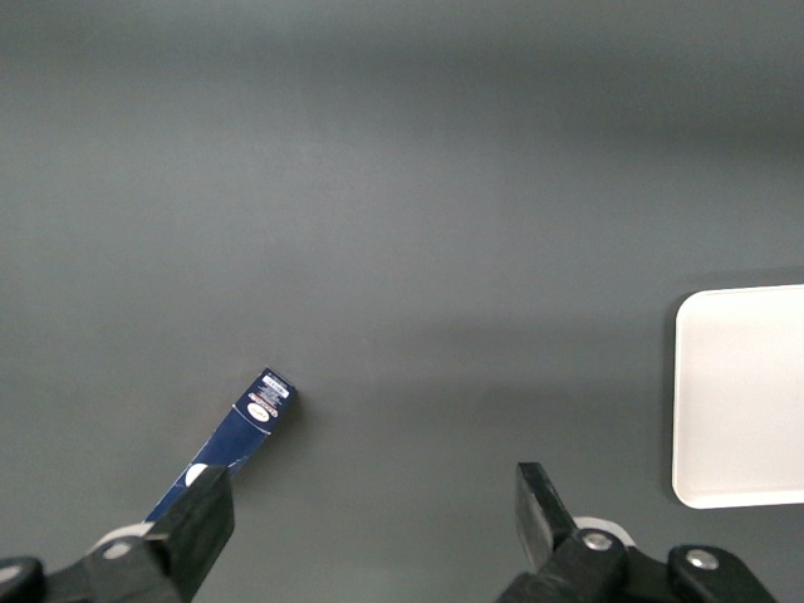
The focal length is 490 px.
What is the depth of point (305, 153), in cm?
52.2
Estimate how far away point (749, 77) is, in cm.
51.2
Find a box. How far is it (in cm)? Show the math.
Position in the image: (239, 434)
Endpoints: (206, 442), (239, 468)
Span in the image = √((239 − 206)² + (468 − 442)²) = 42 px
Physical span ≈ 4.2 cm
Distance from the camera = focal length × physical span / span in the image = 490 × 4.2 / 42 = 49.0 cm
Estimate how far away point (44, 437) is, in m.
0.575
